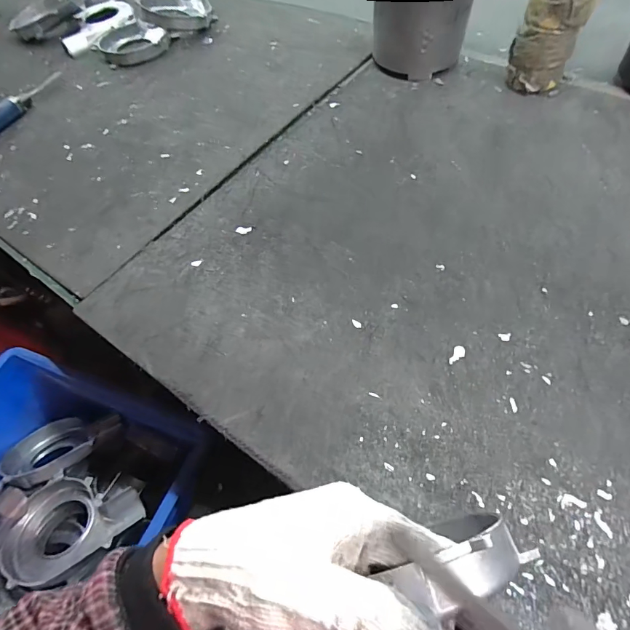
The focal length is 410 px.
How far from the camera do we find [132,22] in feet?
3.057

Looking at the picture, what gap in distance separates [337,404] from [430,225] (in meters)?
0.278

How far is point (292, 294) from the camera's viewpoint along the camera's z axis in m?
0.500

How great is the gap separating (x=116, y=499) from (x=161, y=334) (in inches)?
12.95

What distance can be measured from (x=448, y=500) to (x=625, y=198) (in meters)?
0.476

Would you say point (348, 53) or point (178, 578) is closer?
point (178, 578)

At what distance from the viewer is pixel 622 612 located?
0.317 metres

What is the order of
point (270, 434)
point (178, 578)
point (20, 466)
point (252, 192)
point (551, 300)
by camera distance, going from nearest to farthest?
point (178, 578) < point (270, 434) < point (551, 300) < point (252, 192) < point (20, 466)

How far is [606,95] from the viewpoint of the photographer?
26.43 inches

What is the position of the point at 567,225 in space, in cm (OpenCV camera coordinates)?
(32.9, -11.7, 53.0)

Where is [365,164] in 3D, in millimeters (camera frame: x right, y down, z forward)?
(78, -233, 629)

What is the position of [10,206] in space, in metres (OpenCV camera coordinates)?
(-0.483, -0.171, 0.645)

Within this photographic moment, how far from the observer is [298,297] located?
1.630 ft

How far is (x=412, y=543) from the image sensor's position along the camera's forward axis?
21.6cm

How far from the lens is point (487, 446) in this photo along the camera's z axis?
39.0 centimetres

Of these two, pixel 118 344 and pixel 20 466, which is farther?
pixel 20 466

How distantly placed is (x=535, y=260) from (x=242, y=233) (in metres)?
0.381

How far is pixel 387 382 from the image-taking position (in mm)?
429

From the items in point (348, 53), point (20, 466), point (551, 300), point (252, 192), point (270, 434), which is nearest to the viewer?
point (270, 434)

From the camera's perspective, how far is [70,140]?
73.8 centimetres

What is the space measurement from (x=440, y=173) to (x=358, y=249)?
18.8 centimetres

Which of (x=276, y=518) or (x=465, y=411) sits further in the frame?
(x=465, y=411)

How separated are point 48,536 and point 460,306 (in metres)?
0.722
